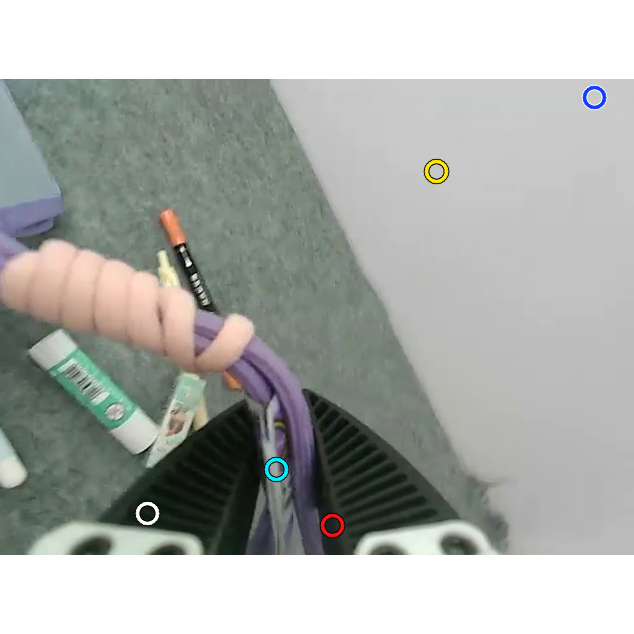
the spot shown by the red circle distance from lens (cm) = 8
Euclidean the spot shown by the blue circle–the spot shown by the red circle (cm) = 40
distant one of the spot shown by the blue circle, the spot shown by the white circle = spot shown by the blue circle
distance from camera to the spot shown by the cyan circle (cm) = 10
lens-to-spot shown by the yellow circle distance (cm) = 43
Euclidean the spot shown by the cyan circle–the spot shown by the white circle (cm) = 3
